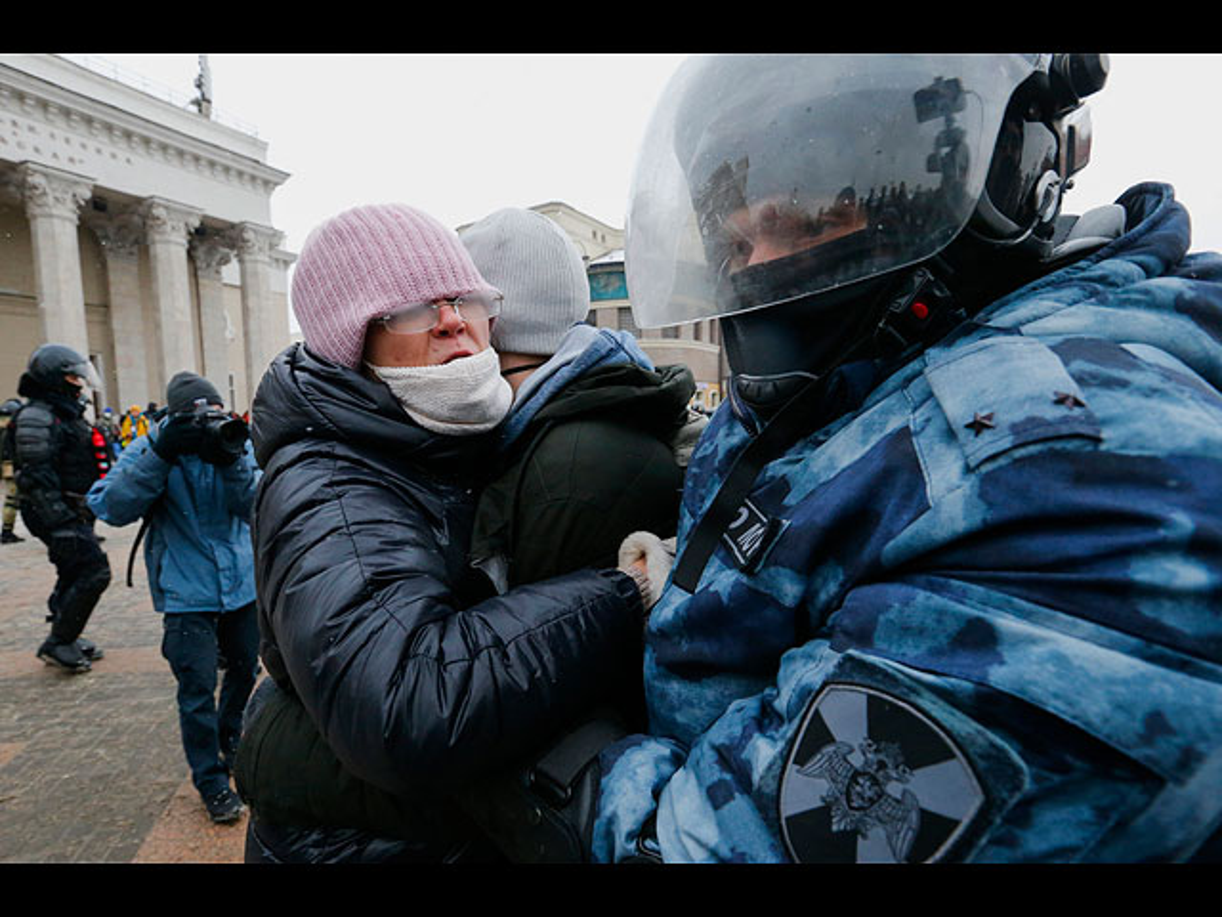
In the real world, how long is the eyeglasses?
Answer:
Around 14.1 cm.
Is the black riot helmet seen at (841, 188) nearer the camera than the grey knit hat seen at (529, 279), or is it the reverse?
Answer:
The black riot helmet.
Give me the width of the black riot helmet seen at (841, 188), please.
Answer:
Around 21.8 cm.
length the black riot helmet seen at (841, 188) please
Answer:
Around 39.0 cm.
